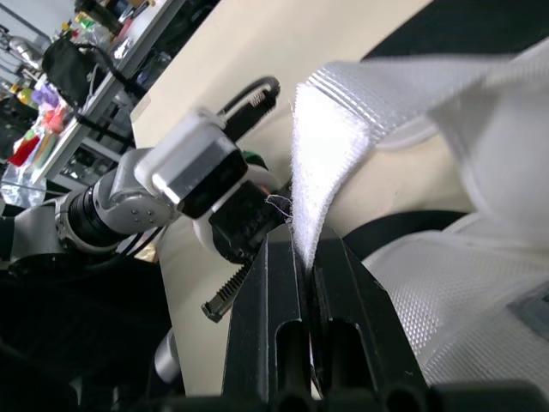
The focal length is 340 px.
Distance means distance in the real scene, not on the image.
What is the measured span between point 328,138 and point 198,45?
0.59 meters

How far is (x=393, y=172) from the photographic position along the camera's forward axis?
8.17 inches

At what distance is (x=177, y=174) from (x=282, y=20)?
32.4 centimetres

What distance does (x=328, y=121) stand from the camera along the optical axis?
7.0 centimetres

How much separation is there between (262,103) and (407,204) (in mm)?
99

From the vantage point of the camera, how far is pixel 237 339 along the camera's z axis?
0.199 feet

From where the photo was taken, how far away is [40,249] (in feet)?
0.94

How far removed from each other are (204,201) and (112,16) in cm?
158.1

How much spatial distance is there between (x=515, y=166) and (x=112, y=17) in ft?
5.44

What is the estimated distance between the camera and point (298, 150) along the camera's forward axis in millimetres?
79

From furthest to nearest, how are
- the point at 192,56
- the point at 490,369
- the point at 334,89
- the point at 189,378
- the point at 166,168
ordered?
1. the point at 192,56
2. the point at 189,378
3. the point at 166,168
4. the point at 490,369
5. the point at 334,89

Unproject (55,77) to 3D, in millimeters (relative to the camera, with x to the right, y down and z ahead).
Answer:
(-800, -470, 1196)

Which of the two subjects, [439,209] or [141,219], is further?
[141,219]

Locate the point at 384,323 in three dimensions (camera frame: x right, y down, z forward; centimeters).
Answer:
(2.0, 2.1, 6.2)

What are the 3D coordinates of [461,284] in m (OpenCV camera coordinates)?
(0.069, 0.029, 0.124)

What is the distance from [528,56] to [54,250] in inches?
13.98

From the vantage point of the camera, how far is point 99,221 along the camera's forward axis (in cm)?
26.6

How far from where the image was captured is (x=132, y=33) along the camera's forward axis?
4.068ft

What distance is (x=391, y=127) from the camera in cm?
6.2

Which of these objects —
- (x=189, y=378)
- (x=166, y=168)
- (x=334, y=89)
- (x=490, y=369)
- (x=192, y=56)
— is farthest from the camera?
(x=192, y=56)

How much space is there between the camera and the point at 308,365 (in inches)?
2.38

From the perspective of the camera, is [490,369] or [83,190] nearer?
[490,369]
